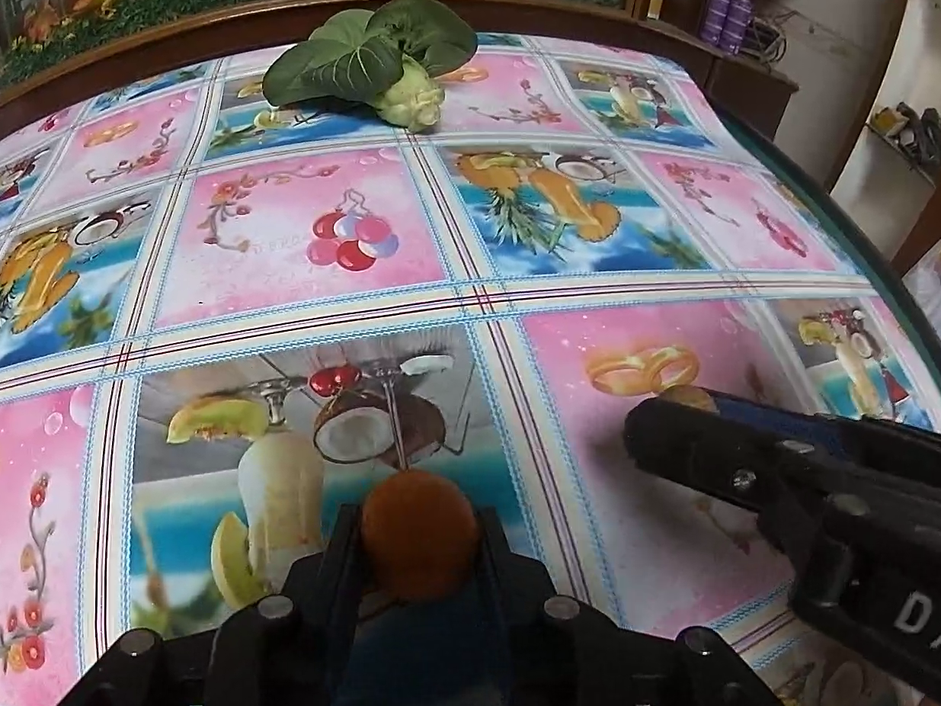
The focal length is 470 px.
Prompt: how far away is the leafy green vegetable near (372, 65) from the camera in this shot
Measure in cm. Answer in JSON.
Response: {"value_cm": 23.4}

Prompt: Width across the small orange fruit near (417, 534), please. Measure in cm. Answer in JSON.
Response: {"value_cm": 2.6}

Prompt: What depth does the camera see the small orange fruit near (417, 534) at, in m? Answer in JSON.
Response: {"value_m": 0.101}

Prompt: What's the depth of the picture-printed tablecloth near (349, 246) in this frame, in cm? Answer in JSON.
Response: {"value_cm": 19.7}

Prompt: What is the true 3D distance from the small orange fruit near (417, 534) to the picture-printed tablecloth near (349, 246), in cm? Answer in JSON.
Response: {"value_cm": 13.9}

